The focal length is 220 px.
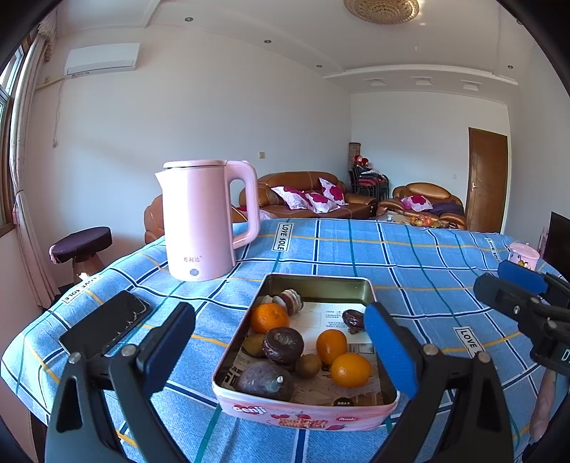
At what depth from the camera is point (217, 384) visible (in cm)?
15.0

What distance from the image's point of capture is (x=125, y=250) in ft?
5.898

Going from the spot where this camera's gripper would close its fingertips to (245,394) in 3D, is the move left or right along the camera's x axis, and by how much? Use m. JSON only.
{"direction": "left", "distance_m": 0.024}

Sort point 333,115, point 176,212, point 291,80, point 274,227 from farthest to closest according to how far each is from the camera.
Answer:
point 333,115 > point 291,80 > point 274,227 > point 176,212

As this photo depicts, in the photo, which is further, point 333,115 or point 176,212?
point 333,115

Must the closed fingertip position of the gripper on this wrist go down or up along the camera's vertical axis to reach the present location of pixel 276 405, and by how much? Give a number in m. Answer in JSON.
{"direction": "down", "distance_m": 0.080}

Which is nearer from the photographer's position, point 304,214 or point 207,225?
point 207,225

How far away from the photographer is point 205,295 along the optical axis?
1.057 feet

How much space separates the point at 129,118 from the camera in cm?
148.6

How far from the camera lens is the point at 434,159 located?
10.188 feet

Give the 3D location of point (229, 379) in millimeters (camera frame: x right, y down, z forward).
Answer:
(-48, 130, 177)

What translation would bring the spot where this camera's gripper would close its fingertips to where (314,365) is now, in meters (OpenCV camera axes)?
(0.035, 0.084, 0.057)

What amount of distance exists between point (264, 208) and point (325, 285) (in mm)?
2075

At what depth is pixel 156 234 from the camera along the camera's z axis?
1650 millimetres

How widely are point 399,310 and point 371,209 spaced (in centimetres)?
328.9

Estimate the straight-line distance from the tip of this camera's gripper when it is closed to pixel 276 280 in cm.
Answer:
18.5

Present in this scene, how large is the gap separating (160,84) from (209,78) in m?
0.606

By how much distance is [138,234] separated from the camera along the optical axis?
187.5 centimetres

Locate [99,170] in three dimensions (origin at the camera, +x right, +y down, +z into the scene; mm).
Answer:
(-1671, -679, 1431)

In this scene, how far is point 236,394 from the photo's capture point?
0.130 meters

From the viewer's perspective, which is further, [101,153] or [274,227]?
[101,153]

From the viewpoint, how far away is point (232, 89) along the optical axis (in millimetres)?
2163

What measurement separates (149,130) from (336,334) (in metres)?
2.340

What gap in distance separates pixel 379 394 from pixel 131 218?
2.288 m

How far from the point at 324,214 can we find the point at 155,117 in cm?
216.8

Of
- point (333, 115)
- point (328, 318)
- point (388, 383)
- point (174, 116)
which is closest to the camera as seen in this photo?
point (388, 383)

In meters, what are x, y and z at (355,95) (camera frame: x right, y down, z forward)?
(1.694, -3.289, 3.796)
